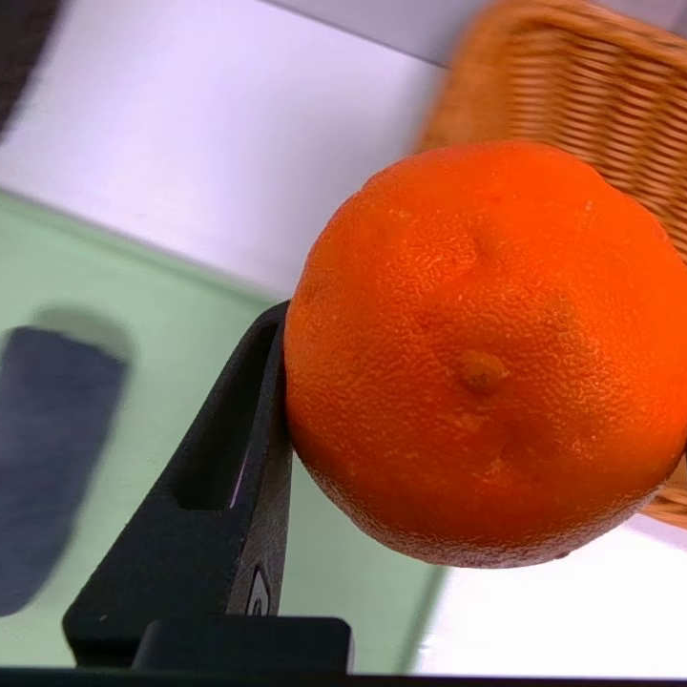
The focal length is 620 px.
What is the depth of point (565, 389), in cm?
8.1
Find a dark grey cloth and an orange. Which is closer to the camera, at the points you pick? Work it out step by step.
Dark grey cloth: at (59, 380), depth ≈ 27.9 cm
Orange: at (495, 344), depth ≈ 8.1 cm
Depths: 8.1 < 27.9
Closer: orange
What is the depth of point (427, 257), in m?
0.085
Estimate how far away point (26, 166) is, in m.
0.345
